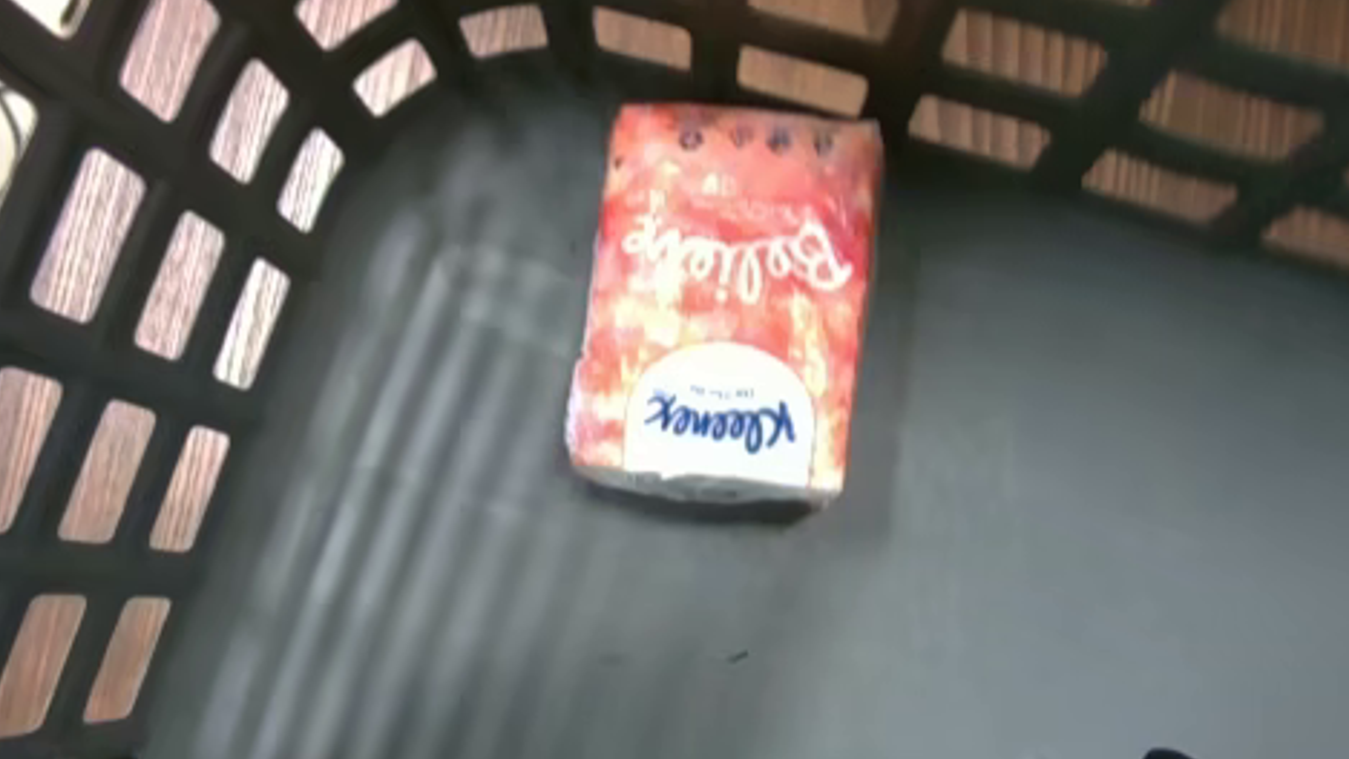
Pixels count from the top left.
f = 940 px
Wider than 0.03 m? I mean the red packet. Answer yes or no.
Yes.

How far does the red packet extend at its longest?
Around 0.078 m.

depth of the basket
Around 0.194 m.

